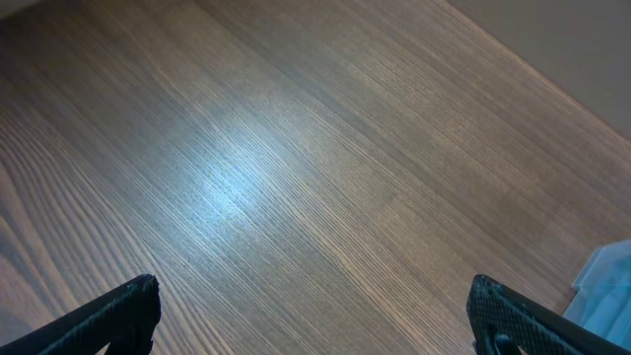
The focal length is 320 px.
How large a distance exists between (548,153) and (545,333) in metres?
0.409

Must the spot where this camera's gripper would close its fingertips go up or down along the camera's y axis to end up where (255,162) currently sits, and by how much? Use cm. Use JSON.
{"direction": "up", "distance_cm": 5.1}

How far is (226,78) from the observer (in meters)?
0.381

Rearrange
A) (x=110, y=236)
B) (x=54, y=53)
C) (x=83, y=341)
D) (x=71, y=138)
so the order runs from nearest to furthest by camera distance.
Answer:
1. (x=83, y=341)
2. (x=110, y=236)
3. (x=71, y=138)
4. (x=54, y=53)

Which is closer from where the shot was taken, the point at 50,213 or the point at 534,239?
the point at 50,213

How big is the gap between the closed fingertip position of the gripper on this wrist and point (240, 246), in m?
0.234

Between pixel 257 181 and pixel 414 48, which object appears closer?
pixel 257 181

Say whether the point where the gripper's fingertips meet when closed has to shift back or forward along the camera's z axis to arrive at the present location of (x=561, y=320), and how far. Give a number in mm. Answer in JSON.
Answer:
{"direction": "back", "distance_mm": 29}

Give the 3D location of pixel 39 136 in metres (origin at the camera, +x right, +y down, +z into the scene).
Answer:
(-0.291, -0.044, 0.333)

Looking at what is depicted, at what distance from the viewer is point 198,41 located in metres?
0.395

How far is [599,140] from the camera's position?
1.329 ft

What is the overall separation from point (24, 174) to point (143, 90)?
0.143 metres

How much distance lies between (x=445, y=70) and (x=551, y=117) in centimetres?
15.0

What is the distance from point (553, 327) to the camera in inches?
2.51

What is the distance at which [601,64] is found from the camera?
1.224 feet

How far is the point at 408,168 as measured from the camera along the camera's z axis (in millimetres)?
364

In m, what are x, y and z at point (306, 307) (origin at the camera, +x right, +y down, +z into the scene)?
(-0.010, 0.122, 0.301)

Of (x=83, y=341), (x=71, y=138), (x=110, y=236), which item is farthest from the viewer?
(x=71, y=138)

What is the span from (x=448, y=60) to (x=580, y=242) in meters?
0.268

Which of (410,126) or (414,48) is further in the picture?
(414,48)

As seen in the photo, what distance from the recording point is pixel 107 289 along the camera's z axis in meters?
0.290

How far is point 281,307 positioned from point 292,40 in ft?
1.043

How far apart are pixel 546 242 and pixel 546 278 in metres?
0.040

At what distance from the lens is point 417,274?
323 millimetres

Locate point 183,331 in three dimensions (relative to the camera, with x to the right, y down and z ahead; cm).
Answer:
(-11.9, 13.7, 28.4)

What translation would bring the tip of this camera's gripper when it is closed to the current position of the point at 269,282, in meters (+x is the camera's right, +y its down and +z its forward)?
(-0.044, 0.066, 0.211)

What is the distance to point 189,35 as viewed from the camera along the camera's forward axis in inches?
15.64
